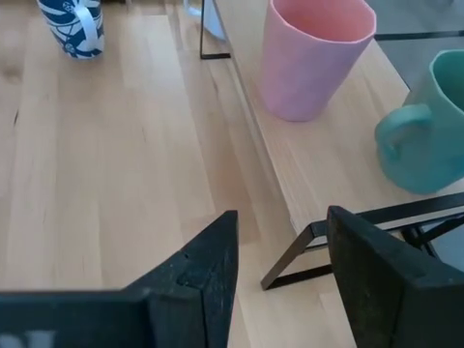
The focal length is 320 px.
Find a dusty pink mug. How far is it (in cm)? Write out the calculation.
Location: (337, 20)
Edge pixels: (261, 60), (356, 60)
Span in the image = 356 - 261 = 95 px
Real span: about 8.0 cm
Distance from the camera = focal length * real span / span in the image = 320 * 8.0 / 95 = 26.9 cm
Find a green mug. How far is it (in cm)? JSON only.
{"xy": [450, 143], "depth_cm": 21.8}
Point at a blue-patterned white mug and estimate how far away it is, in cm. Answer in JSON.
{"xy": [72, 15], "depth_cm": 43.3}
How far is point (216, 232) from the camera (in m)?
0.087
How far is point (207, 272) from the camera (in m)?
0.064
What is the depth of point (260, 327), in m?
0.342
